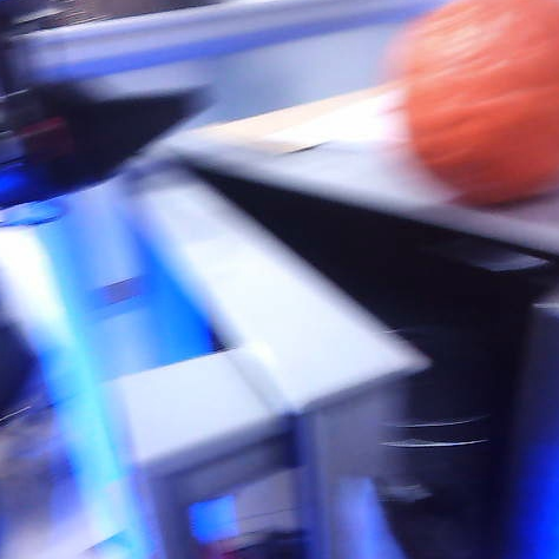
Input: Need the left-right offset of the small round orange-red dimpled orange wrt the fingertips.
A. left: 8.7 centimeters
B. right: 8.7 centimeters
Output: B.
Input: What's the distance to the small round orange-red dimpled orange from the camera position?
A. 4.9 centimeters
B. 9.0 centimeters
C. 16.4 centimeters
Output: C.
